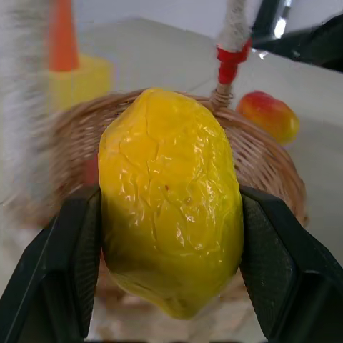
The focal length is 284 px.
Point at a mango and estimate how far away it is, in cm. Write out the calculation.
Pixel: (268, 115)
Edges: (244, 95), (295, 134)
Apparent size = √((295 − 244)² + (134 − 95)²) = 64 px
Physical size ≈ 8.7 cm
Distance = focal length × physical size / apparent size = 284 × 8.7 / 64 = 38.6 cm
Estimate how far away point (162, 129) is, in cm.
8.6
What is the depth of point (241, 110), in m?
0.391
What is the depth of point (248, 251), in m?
0.080
